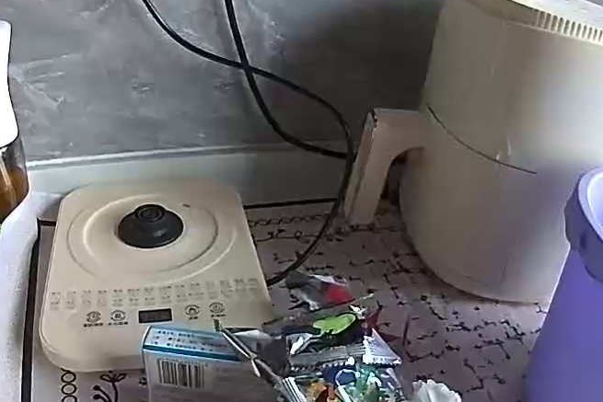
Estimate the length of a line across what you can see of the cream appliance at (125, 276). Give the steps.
Real size: about 17.1 cm
Endpoints: (45, 281), (261, 268)
Size in pixels = sqrt((261 - 45)^2 + (281 - 268)^2) = 216 px
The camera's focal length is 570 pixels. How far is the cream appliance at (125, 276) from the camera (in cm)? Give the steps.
Depth = focal length * real size / size in pixels = 570 * 17.1 / 216 = 45.1 cm
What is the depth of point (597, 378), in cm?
30.4
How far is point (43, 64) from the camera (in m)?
0.46
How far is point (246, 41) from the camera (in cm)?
49.9
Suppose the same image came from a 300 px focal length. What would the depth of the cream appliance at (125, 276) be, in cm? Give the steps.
Depth = focal length * real size / size in pixels = 300 * 17.1 / 216 = 23.8 cm
